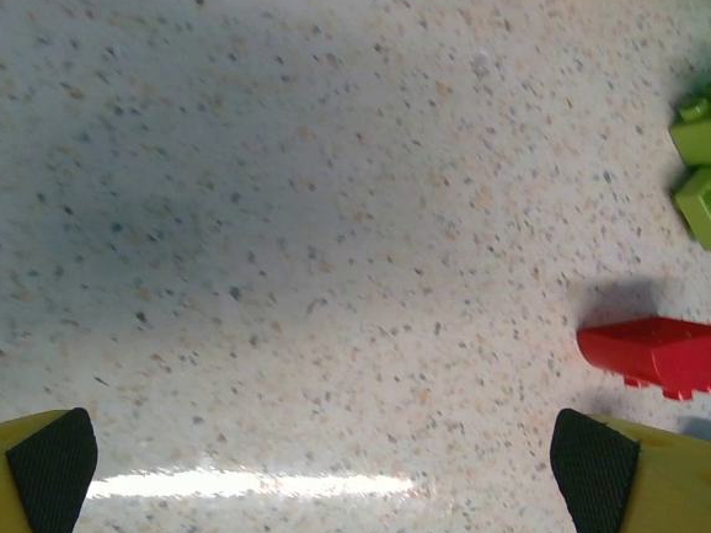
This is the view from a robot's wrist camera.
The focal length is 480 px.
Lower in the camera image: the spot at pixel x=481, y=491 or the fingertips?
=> the spot at pixel x=481, y=491
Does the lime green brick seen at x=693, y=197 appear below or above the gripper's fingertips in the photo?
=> above
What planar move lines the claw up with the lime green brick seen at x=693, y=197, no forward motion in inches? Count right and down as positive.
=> 5.9, -0.3
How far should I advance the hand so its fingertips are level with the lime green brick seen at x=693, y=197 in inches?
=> 4.7
